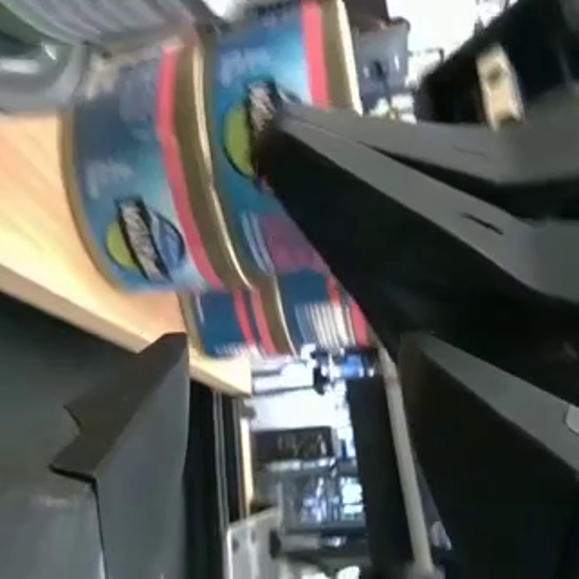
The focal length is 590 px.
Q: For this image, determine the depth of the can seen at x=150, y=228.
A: 6.6 inches
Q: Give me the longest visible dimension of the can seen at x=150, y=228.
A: 2.7 inches
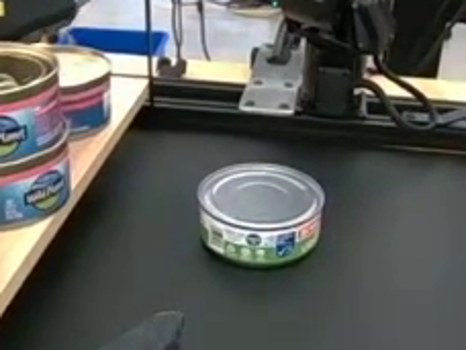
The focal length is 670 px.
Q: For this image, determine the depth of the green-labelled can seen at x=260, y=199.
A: 17.6 inches
